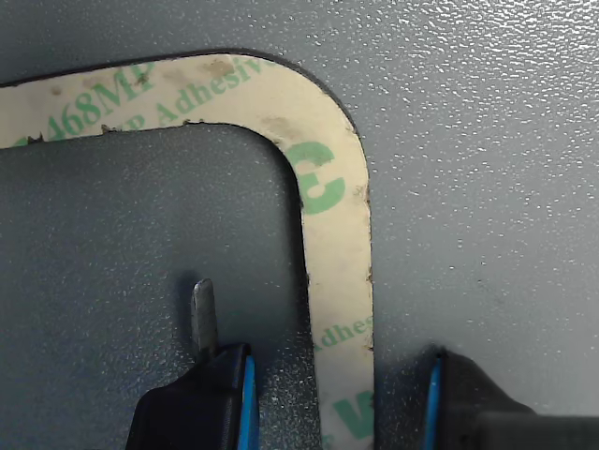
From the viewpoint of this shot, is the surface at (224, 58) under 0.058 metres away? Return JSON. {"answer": false}
